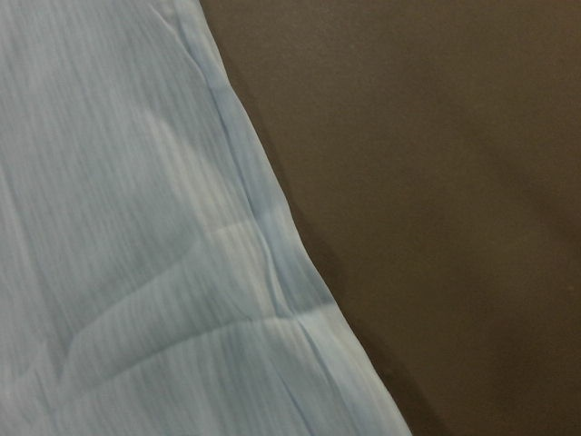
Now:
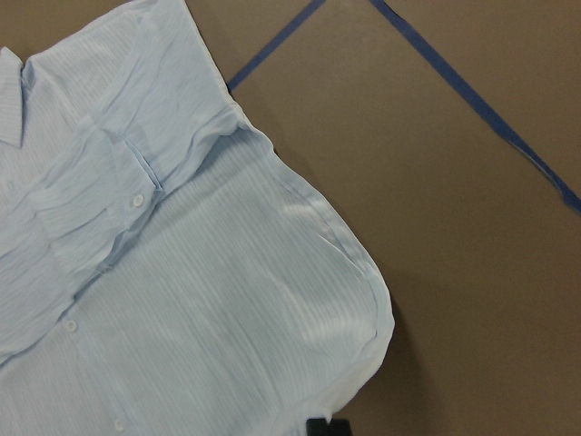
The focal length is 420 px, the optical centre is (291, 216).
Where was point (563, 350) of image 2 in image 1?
out of view
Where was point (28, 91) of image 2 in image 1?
out of view
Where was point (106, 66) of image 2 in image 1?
out of view
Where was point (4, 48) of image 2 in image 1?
out of view
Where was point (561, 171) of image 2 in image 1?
out of view
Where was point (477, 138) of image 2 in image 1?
out of view
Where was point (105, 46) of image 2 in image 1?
out of view
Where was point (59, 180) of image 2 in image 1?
out of view
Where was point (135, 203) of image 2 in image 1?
out of view
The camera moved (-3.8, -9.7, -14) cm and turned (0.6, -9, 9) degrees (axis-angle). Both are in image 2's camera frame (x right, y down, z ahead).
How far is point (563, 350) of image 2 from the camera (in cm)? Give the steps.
Same point in image 1: out of view, so can't triangulate
Depth ≈ 27.9 cm
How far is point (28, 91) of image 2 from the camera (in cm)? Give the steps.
Same point in image 1: out of view, so can't triangulate
Depth ≈ 49.9 cm
